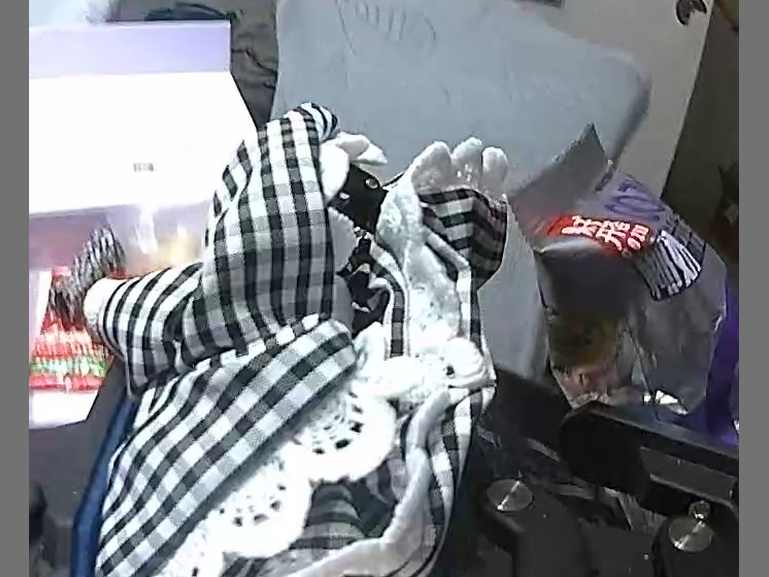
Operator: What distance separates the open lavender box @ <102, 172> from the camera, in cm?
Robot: 47.3
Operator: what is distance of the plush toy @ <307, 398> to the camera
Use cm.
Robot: 7.3
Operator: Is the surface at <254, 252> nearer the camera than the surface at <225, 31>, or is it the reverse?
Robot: surface at <254, 252>
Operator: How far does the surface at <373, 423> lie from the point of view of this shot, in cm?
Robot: 7.2
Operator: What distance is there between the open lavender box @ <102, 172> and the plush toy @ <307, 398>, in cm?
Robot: 46.9
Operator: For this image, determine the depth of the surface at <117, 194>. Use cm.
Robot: 45.7
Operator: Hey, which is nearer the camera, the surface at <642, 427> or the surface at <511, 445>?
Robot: surface at <642, 427>
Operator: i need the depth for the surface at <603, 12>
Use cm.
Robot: 141.4
